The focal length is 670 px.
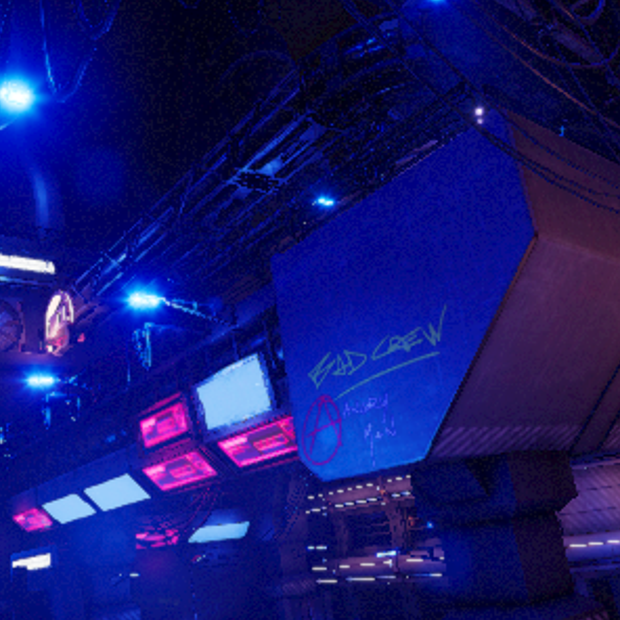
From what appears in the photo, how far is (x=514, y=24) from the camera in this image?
64.9 ft

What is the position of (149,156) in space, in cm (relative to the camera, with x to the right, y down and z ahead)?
(-1613, -1493, 6671)

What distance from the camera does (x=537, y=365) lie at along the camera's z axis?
14.8 metres

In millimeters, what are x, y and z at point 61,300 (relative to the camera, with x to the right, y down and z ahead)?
(-16450, -468, 43123)

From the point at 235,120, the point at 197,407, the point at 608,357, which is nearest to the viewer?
the point at 608,357

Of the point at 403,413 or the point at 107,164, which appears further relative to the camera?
the point at 107,164

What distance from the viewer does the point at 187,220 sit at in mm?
32107

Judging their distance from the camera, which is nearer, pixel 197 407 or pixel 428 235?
pixel 428 235

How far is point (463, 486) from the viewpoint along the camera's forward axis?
16046 millimetres

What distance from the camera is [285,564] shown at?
4243 centimetres

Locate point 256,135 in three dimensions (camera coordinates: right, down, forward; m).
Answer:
(-2.34, -7.08, 28.21)

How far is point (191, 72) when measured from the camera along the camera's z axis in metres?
62.3

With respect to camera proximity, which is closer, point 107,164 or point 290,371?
point 290,371

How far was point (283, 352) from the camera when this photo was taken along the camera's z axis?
17.5 m

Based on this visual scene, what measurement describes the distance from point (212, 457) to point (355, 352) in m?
7.53

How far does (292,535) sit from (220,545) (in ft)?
15.7

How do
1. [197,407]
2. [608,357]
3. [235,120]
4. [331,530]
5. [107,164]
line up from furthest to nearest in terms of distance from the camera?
[107,164] → [235,120] → [331,530] → [197,407] → [608,357]

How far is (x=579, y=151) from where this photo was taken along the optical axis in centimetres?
1537

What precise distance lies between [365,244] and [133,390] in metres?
12.3

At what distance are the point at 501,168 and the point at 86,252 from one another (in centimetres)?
3910

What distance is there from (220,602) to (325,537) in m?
8.42

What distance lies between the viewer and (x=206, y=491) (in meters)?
22.5

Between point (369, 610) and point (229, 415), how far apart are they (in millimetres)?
28618
